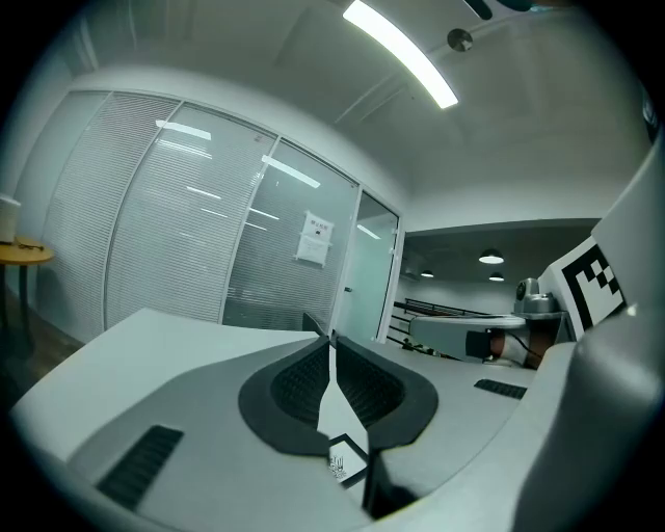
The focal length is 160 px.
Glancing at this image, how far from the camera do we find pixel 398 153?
2.43 meters

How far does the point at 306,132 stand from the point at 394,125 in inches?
61.46

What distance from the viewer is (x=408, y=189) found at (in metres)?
2.62

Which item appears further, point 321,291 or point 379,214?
point 379,214

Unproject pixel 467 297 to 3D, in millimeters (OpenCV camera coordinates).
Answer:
(5635, 1435, 5474)

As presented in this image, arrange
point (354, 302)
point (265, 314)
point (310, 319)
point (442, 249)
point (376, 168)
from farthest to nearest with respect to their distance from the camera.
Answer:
point (442, 249), point (354, 302), point (376, 168), point (265, 314), point (310, 319)

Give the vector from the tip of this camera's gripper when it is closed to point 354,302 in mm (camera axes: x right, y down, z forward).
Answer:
(344, 632, 2606)

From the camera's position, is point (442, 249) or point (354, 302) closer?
point (354, 302)

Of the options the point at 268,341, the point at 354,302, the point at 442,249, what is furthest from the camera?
the point at 442,249

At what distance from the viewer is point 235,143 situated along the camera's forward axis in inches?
42.89

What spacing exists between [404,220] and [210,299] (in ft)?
9.47

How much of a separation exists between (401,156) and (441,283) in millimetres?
6087

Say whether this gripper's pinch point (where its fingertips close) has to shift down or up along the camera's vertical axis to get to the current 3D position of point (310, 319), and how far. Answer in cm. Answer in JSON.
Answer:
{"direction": "down", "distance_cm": 36.5}

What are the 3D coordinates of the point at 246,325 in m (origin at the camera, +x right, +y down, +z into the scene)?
(-0.791, 0.554, 1.250)

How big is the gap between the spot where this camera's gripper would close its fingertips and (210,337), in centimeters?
74.9

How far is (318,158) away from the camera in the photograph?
1.56 meters

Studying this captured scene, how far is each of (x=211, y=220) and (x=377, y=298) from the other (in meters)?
2.34

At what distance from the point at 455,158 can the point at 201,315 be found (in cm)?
401.4

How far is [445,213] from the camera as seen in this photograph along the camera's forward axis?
2095 mm

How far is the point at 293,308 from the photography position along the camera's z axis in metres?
1.50

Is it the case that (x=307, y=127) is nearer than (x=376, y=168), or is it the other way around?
(x=307, y=127)

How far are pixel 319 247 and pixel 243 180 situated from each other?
0.97 meters

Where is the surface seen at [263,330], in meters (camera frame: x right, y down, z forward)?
(-0.399, 0.374, 0.795)

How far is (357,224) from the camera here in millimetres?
2051

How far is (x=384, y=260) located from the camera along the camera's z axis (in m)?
2.42

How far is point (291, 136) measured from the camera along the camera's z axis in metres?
1.39

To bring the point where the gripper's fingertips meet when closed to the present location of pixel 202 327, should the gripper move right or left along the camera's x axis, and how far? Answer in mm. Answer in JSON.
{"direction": "left", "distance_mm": 641}
